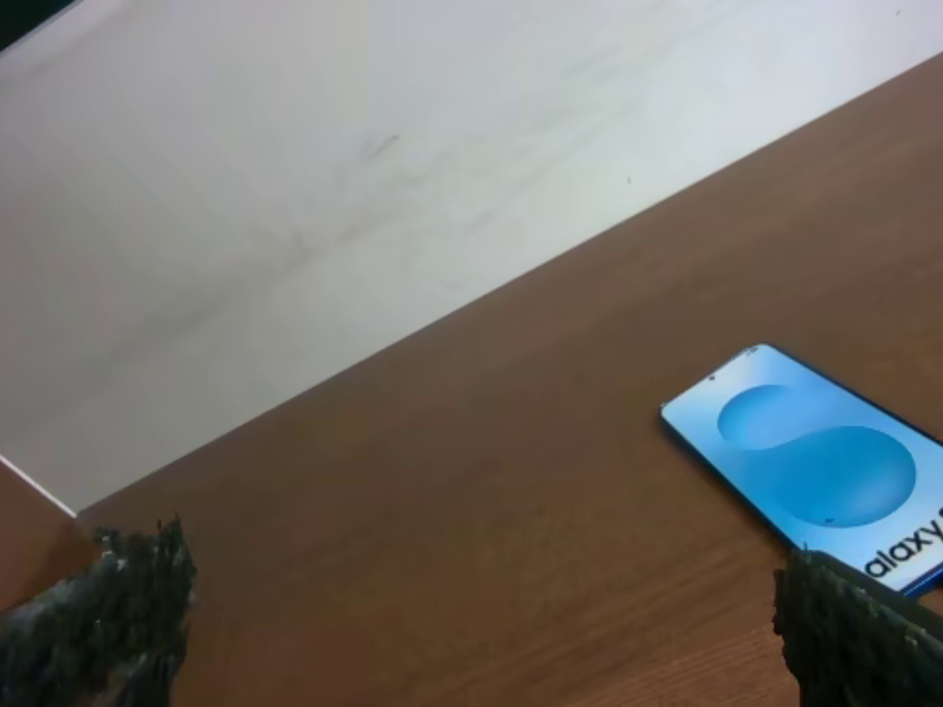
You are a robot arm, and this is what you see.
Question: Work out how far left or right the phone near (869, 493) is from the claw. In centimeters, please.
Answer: Right by 15.1 cm

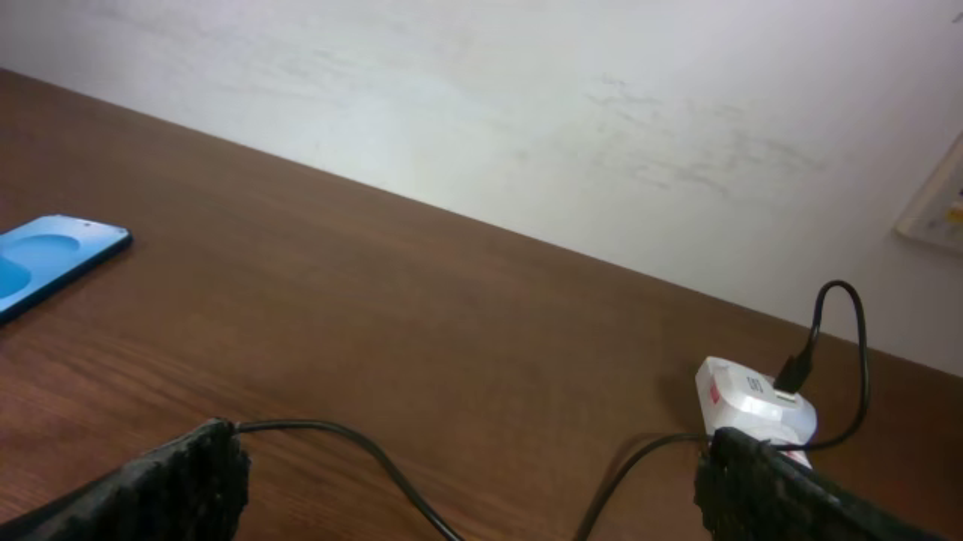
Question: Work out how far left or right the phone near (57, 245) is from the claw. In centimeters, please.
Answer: Left by 33.0 cm

